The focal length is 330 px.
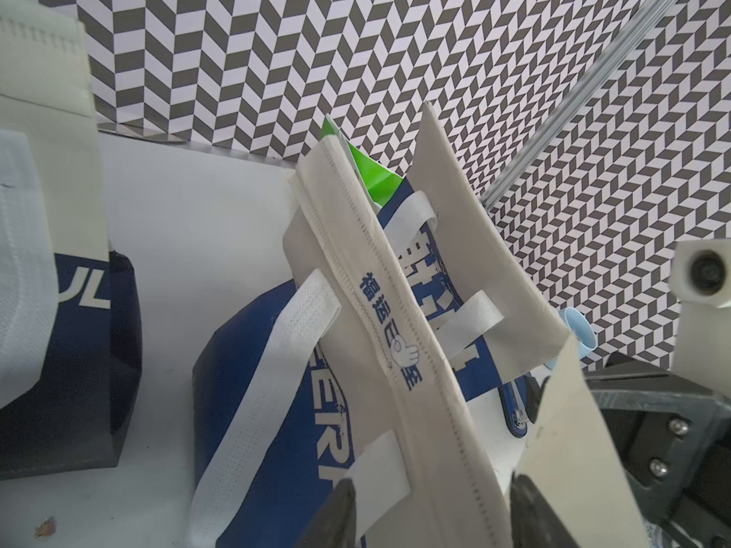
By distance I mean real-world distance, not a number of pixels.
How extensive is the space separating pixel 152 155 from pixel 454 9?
0.445 m

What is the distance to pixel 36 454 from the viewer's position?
21.1 cm

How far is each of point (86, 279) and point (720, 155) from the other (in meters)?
0.839

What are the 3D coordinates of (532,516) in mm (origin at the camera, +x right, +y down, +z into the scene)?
(38, 51, 67)

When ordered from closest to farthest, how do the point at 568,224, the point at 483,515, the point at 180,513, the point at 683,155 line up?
1. the point at 483,515
2. the point at 180,513
3. the point at 683,155
4. the point at 568,224

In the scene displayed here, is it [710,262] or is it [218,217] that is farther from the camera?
[218,217]

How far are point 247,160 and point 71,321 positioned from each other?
42.2cm

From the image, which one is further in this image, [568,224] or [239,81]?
[568,224]

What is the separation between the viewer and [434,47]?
0.516m

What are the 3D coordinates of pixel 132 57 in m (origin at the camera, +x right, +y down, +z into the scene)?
(-0.246, -0.218, 0.426)

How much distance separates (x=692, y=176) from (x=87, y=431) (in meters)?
0.862

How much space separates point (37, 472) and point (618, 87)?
3.121ft

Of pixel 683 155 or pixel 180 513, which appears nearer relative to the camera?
pixel 180 513

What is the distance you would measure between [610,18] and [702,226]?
1.284 feet

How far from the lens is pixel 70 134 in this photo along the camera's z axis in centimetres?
14.8

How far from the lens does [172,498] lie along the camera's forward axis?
27.8 centimetres

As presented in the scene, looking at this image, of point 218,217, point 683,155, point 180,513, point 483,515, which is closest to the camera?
point 483,515

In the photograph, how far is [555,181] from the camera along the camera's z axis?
29.24 inches

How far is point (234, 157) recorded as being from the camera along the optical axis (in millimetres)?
556

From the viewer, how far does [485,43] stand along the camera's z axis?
535mm

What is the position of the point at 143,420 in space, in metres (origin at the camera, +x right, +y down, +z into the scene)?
(-0.180, 0.116, 0.302)

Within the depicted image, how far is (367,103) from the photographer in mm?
556

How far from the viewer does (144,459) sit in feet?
0.938
